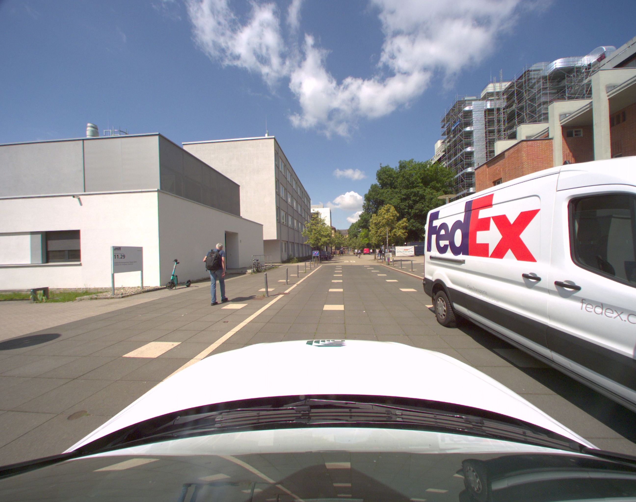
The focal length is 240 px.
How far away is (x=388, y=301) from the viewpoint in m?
7.20

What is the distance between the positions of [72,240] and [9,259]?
3190 millimetres

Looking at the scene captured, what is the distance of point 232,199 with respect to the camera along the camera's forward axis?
2190 centimetres

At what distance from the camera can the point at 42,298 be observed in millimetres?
8509

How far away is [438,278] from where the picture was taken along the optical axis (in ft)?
16.3

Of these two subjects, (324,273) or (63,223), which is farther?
(324,273)

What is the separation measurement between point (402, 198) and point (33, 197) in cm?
4709

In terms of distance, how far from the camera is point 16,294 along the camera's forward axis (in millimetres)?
10379

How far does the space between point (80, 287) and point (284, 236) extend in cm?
2358

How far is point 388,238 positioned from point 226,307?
23683mm

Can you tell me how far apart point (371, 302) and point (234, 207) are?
61.3 feet

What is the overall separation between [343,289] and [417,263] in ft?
59.0

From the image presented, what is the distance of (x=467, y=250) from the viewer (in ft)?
12.8

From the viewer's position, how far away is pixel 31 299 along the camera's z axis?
380 inches

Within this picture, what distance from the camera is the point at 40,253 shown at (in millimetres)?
11309

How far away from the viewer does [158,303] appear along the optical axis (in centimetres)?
740

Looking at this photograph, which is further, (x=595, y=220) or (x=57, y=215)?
(x=57, y=215)

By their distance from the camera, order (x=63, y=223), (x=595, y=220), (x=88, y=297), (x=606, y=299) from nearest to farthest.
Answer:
(x=606, y=299) → (x=595, y=220) → (x=88, y=297) → (x=63, y=223)

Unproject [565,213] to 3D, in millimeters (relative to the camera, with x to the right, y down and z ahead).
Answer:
(2371, -345, 2321)

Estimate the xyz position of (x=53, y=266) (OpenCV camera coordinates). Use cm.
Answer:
(-1255, 77, 1108)

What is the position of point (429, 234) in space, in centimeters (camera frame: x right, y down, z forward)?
(249, -35, 556)

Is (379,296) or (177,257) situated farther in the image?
(177,257)

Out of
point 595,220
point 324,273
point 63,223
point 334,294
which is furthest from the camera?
point 324,273
